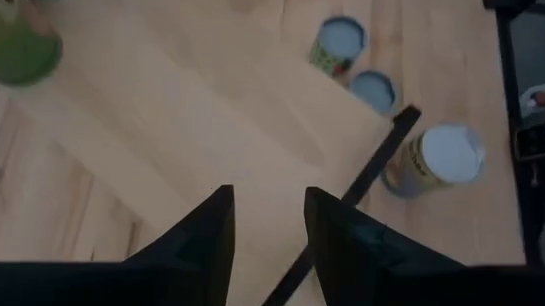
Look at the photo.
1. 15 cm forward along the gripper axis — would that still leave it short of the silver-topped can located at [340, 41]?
Yes
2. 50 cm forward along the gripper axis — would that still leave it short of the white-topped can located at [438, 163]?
No
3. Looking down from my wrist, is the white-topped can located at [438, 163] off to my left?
No
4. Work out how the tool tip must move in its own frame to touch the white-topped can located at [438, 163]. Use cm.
right 18.7, down 7.3, forward 21.1
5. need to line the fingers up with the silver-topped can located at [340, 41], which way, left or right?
right
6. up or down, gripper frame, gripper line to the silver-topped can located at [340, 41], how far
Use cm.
up 4.3
